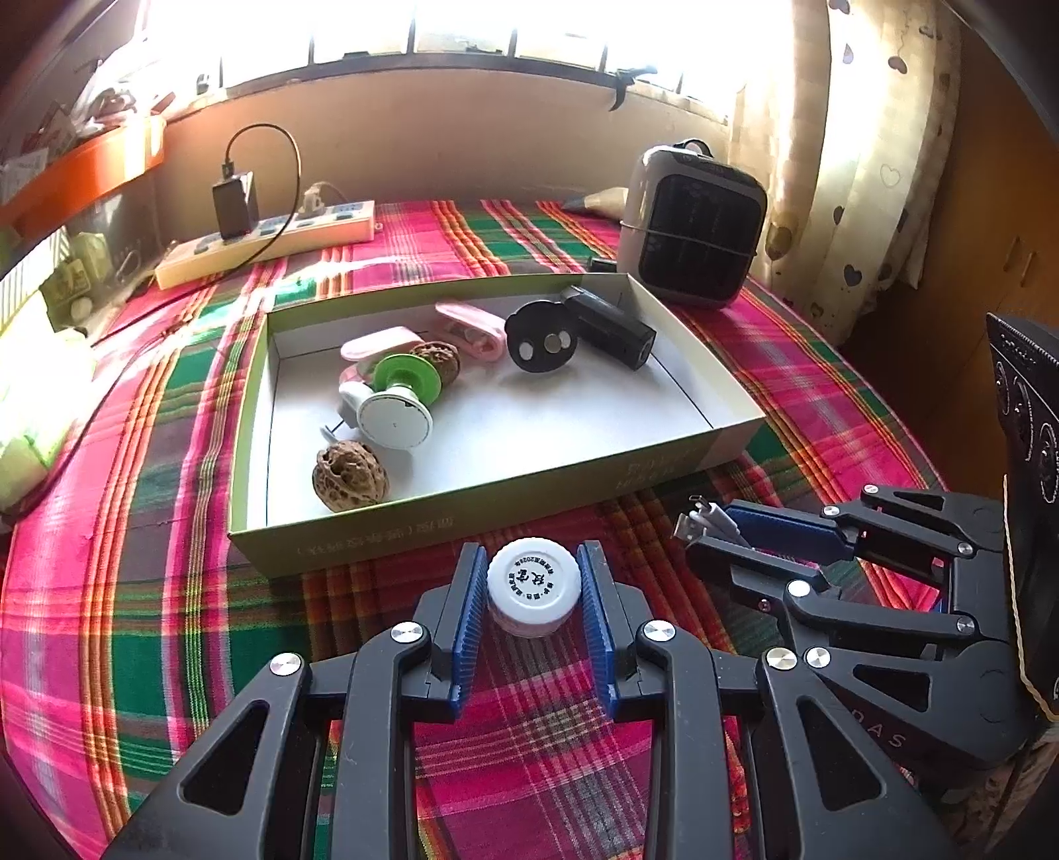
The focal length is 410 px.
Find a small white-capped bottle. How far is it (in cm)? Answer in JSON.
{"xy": [533, 587], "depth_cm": 10.6}
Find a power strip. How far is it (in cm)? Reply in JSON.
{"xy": [260, 237], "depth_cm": 29.8}
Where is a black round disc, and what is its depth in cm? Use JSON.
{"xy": [541, 336], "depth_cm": 22.4}
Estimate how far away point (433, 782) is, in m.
0.098
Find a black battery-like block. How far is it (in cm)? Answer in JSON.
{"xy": [613, 328], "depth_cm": 23.4}
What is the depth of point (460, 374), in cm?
22.3
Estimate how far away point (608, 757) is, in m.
0.111
